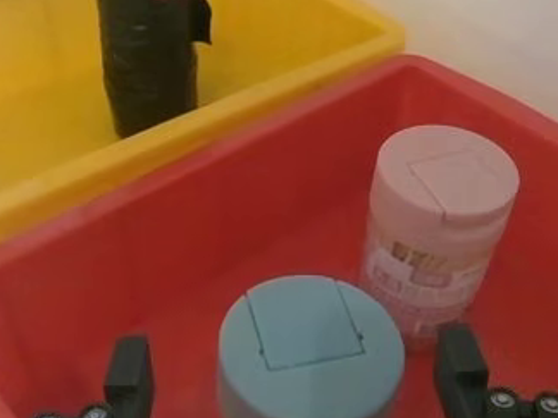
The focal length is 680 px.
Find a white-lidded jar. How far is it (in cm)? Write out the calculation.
Position in the image: (445, 188)
Edge pixels: (370, 217), (489, 257)
Apparent size = sqrt((489 - 370)**2 + (257 - 217)**2) = 126 px
Physical size ~ 4.4 cm
Distance from the camera = focal length * physical size / apparent size = 680 * 4.4 / 126 = 23.7 cm
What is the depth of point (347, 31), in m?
0.354
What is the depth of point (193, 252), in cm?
27.9
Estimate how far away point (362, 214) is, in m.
0.332
